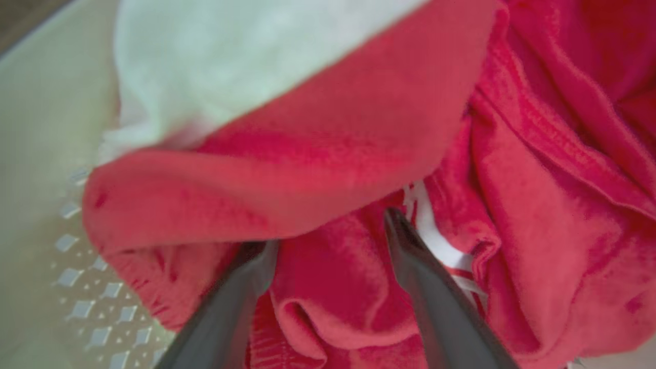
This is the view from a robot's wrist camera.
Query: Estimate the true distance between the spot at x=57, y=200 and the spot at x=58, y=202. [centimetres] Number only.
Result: 0.1
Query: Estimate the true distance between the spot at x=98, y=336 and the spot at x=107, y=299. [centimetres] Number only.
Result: 1.5
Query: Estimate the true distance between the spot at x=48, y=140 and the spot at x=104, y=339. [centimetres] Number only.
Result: 8.6
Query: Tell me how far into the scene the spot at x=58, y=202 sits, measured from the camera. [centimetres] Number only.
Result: 8.9
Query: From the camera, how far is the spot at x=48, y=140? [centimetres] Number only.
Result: 7.7
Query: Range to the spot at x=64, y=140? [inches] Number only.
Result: 3.1
